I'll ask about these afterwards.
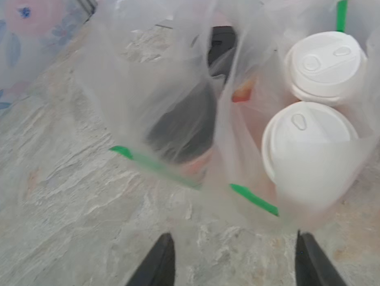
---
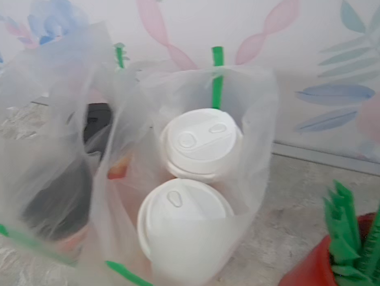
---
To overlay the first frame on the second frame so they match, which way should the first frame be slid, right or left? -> left
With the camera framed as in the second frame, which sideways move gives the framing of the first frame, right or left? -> left
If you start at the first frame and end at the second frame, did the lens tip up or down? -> up
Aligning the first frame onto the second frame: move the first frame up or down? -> down
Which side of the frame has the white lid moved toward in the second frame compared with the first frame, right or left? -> left
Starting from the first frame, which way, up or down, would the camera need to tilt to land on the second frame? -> up
